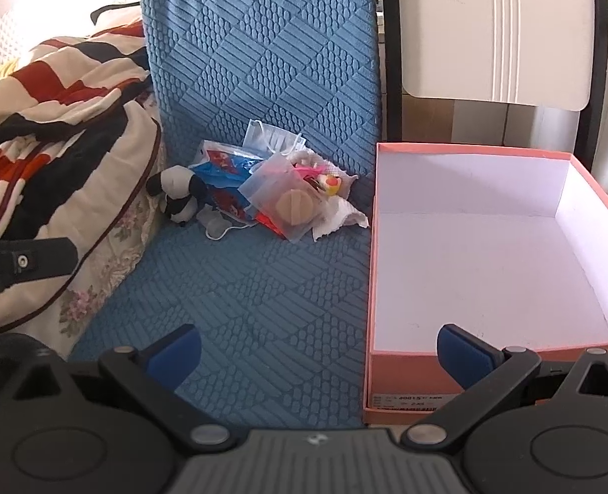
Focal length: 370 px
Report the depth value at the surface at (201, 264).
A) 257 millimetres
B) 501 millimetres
B
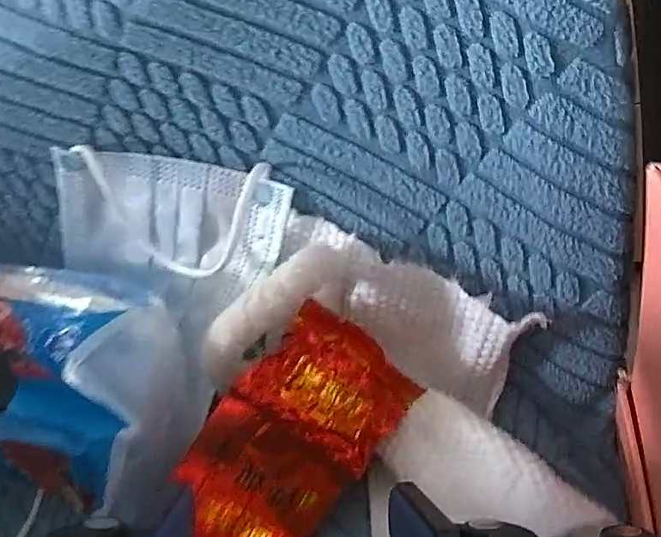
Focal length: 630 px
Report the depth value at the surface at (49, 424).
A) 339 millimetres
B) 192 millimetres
B
